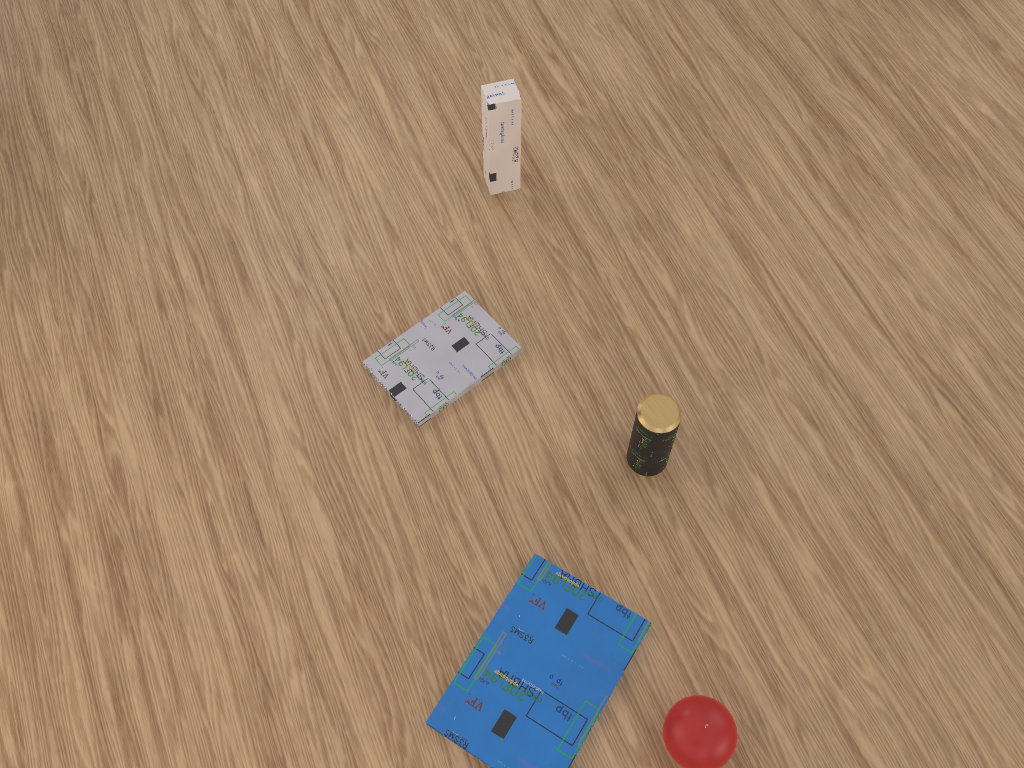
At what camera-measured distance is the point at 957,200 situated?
155.2cm

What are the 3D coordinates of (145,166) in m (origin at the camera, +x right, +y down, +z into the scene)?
(-0.559, -0.332, 1.580)

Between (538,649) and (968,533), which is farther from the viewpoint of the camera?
(968,533)

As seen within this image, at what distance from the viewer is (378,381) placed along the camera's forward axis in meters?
1.398

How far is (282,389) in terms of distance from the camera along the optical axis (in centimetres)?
139.3

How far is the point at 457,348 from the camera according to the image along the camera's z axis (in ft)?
4.624

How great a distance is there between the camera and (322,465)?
1338mm

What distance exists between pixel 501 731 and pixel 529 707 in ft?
0.135

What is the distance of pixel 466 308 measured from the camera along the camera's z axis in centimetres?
144.1

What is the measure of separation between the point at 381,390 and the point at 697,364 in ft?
1.412

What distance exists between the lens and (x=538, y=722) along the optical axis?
1172 mm

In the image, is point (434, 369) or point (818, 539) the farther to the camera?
point (434, 369)

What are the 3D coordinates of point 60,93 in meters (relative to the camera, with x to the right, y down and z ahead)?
(-0.721, -0.464, 1.653)

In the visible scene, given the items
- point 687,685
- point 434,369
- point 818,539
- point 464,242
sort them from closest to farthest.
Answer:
point 687,685
point 818,539
point 434,369
point 464,242

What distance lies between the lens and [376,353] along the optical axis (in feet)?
4.611

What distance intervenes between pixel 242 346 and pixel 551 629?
57.6 centimetres

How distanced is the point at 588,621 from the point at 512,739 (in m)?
0.162
